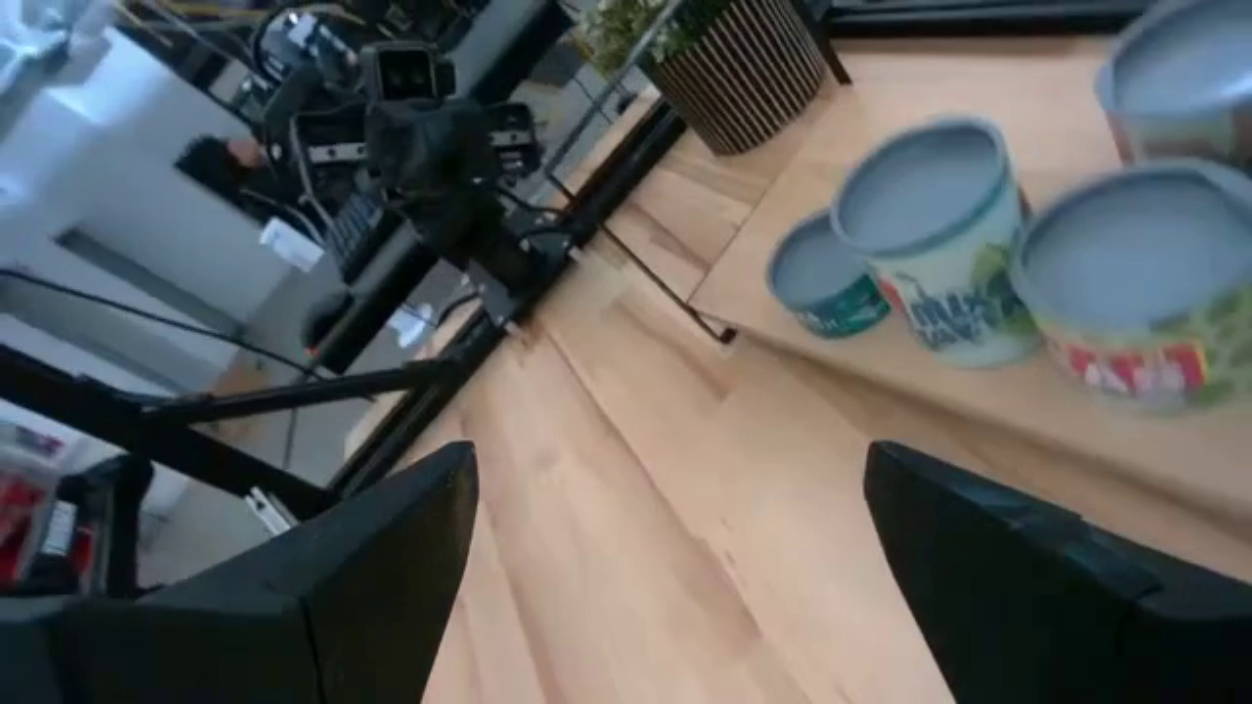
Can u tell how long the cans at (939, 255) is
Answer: 0.100 m
